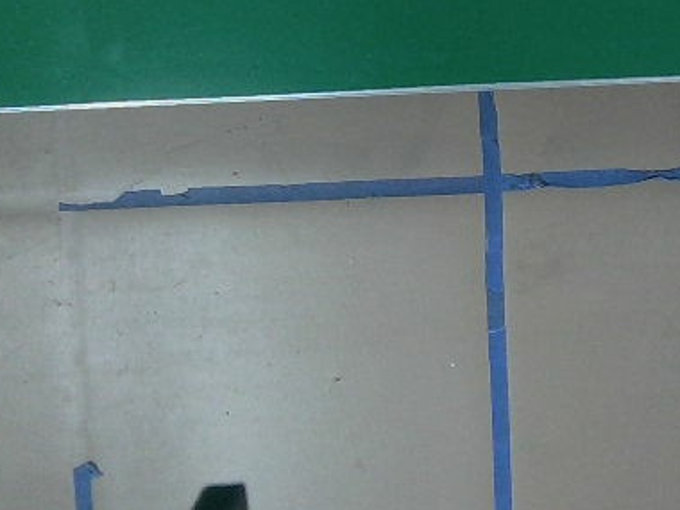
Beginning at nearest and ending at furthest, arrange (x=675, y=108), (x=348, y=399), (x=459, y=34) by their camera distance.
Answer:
(x=459, y=34), (x=675, y=108), (x=348, y=399)

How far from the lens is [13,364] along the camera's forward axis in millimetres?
521

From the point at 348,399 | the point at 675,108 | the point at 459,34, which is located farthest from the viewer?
the point at 348,399

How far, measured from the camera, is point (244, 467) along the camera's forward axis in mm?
511

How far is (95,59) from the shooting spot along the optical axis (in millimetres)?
414

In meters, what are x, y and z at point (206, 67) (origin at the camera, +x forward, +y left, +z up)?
(0.406, 0.064, 0.091)

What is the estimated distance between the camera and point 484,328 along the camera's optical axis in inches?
18.88

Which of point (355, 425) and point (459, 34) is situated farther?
point (355, 425)

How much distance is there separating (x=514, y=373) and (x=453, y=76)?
186 millimetres

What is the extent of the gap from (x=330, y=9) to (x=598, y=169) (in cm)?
17.9

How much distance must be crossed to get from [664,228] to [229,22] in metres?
0.264

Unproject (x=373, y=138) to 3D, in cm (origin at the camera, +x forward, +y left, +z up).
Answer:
(47.4, -1.9, 6.7)

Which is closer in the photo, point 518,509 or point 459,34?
point 459,34

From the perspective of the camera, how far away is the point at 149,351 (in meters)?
0.509

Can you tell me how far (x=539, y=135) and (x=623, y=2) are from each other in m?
0.102

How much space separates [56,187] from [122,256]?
56 mm

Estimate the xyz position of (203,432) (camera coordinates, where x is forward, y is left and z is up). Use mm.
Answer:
(511, 80, -104)

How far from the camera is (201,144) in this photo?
1.601ft

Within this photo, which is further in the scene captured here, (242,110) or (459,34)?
(242,110)

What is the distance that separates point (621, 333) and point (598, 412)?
48 millimetres

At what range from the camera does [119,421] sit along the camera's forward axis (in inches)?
20.37

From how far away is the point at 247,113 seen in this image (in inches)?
18.97

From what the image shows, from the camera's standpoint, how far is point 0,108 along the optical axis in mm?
423
